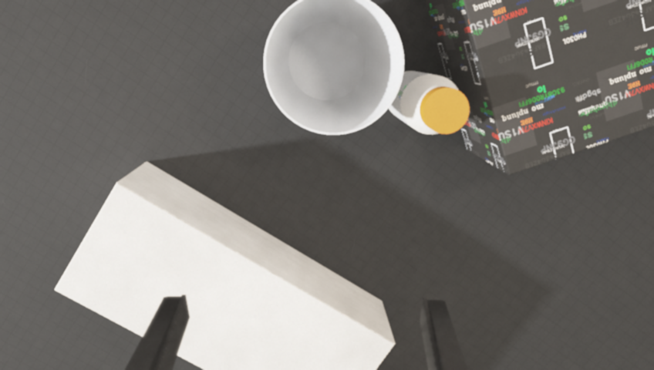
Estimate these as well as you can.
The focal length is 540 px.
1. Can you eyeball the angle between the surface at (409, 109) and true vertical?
18°
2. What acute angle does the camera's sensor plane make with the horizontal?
14°
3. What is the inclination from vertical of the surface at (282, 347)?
90°
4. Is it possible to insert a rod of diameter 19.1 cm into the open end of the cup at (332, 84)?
nope
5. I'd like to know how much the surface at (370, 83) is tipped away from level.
79°
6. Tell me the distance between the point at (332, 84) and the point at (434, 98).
13.3 cm
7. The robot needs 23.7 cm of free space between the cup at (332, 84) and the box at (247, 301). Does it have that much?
nope
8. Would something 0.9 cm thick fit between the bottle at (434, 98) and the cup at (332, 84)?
yep
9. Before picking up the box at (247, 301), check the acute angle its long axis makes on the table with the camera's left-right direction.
33°
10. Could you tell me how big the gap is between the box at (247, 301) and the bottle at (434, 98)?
15.3 cm
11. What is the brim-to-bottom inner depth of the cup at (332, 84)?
11.0 cm
